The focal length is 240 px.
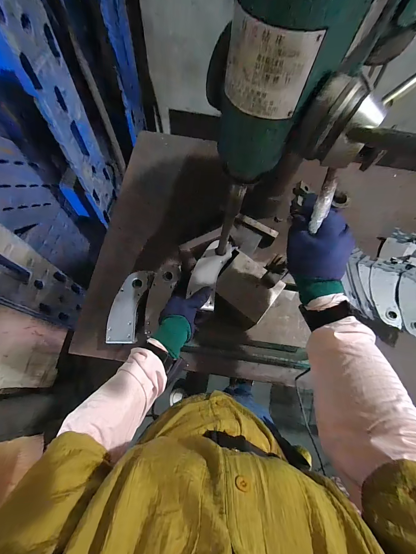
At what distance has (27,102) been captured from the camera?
2.110 feet

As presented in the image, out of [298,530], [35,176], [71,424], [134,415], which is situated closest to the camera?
[298,530]

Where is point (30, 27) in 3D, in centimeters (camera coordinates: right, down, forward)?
(-35.4, -49.4, 48.9)

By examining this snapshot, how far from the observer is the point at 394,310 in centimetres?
63.9

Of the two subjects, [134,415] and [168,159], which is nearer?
[134,415]

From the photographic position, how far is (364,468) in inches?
10.75

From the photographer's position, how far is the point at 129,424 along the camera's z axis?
354mm

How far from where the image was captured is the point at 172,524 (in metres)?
0.177

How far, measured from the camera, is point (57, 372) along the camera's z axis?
3.654 feet

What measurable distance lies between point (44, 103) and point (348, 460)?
877 millimetres

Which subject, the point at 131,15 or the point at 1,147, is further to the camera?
the point at 131,15

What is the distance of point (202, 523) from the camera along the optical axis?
0.176 meters

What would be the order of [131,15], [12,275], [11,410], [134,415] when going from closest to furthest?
[134,415], [12,275], [131,15], [11,410]

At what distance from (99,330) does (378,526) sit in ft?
1.972

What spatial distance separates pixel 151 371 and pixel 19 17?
2.297 ft

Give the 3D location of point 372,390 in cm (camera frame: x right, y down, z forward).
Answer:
(19.9, 14.0, 29.0)

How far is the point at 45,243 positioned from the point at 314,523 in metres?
0.974

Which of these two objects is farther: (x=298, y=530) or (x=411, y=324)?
(x=411, y=324)

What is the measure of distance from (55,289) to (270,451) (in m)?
0.736

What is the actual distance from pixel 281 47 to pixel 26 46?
588 millimetres

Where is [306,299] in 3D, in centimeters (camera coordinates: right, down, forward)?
(15.3, 3.7, 37.5)

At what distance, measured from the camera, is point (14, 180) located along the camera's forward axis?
0.648 meters

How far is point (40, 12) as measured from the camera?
50.4cm
